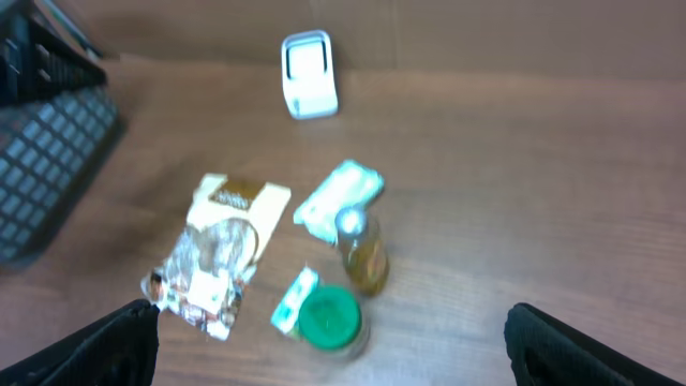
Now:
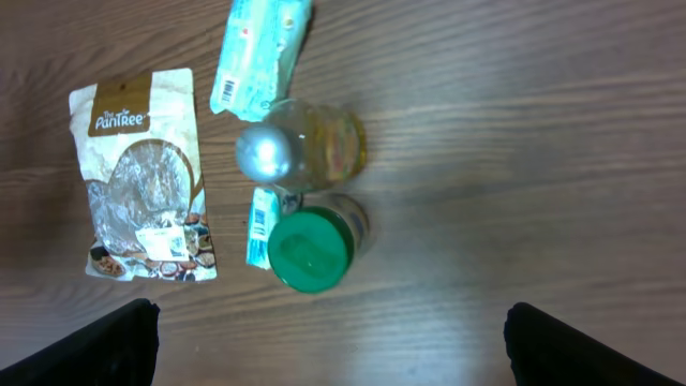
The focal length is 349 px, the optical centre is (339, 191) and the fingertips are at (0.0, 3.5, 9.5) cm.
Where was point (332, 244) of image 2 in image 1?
[350, 314]
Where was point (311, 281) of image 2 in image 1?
[322, 337]
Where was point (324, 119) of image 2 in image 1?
[378, 231]
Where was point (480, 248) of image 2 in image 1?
out of view
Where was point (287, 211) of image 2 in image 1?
[325, 286]
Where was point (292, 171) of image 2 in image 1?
[361, 235]
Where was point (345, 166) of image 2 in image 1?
[375, 272]
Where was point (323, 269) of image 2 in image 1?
[335, 330]
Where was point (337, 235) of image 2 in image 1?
[355, 309]
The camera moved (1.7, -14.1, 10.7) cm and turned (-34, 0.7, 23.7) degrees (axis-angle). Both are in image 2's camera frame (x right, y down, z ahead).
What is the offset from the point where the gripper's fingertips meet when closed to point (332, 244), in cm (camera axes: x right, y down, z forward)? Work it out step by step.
Same point in image 1: (350, 314)
Lens distortion: small
With the camera's turn undone = (350, 314) rotated by (34, -0.7, -23.7) degrees = (350, 92)
Parallax in y = 92 - 244 = -152 px
Pixels from centre = 92 - 191 = -99 px
Depth = (focal length × move down - pixels from centre × move ahead) / parallax = (349 × (-14.1) - (-99) × 10.7) / (-152) = (-4920.9 - (-1059.3)) / (-152) = -3861.6 / (-152) = 25.4 cm
Right of the camera = (x - centre x) × depth / focal length = (332 - 339) × 25.4 / 349 = -0.5 cm
Down from the camera = (y - centre y) × depth / focal length = (244 - 191) × 25.4 / 349 = 3.9 cm
From the fingertips = (right, down, depth) - fingertips = (-0.5, 3.9, 25.4) - (0.0, 3.5, 9.5) = (-0.5, 0.4, 15.9) cm
Between the fingers? no
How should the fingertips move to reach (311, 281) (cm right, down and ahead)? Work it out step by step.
Same point in image 1: (322, 337)
Lens distortion: small
With the camera's turn undone = (322, 337) rotated by (34, -0.7, -23.7) degrees = (334, 123)
Parallax in y = 123 - 281 = -158 px
Pixels from centre = 123 - 191 = -68 px
Depth = (focal length × move down - pixels from centre × move ahead) / parallax = (349 × (-14.1) - (-68) × 10.7) / (-158) = (-4920.9 - (-727.6)) / (-158) = -4193.3 / (-158) = 26.5 cm
Right of the camera = (x - centre x) × depth / focal length = (311 - 339) × 26.5 / 349 = -2.1 cm
Down from the camera = (y - centre y) × depth / focal length = (281 - 191) × 26.5 / 349 = 6.8 cm
From the fingertips = (right, down, depth) - fingertips = (-2.1, 6.8, 26.5) - (0.0, 3.5, 9.5) = (-2.1, 3.3, 17.0) cm
Between the fingers? no
